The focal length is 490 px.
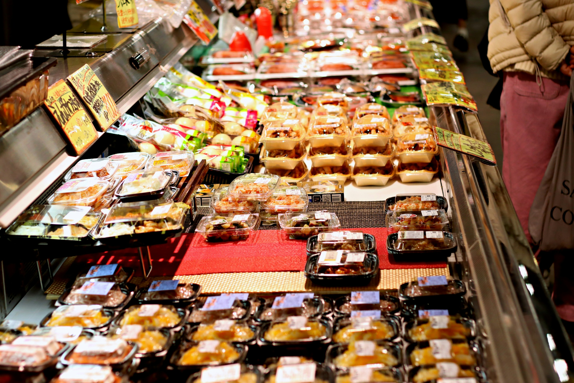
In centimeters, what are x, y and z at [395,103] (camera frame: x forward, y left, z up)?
(373, -83, 68)

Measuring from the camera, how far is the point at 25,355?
4.53 ft

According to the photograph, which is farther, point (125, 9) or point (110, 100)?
point (125, 9)

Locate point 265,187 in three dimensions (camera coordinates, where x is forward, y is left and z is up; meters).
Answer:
(2.45, 0.11, 0.02)

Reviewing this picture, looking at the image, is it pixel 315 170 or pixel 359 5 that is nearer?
pixel 315 170

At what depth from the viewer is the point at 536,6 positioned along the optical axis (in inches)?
112

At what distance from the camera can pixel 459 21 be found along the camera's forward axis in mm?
8258

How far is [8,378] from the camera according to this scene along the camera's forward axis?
1.34m

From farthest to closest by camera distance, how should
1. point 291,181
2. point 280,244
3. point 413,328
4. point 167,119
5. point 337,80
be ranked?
point 337,80 → point 167,119 → point 291,181 → point 280,244 → point 413,328

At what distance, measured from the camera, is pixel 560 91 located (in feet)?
10.0

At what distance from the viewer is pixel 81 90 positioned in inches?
79.0

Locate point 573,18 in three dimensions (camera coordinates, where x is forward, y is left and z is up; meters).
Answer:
(2.89, -1.70, 1.03)

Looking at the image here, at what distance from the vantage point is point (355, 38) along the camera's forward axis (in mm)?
5395

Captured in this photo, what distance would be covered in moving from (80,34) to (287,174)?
1488 mm

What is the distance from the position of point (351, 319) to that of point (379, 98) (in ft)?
8.50

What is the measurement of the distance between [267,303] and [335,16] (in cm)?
529

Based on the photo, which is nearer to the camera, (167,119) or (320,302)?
(320,302)

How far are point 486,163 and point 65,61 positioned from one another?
77.5 inches

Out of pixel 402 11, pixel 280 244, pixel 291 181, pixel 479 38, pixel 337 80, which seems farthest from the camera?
pixel 479 38

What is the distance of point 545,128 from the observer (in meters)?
3.13

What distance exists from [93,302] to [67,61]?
1.17m

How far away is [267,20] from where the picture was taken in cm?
561

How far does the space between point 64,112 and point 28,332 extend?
31.1 inches
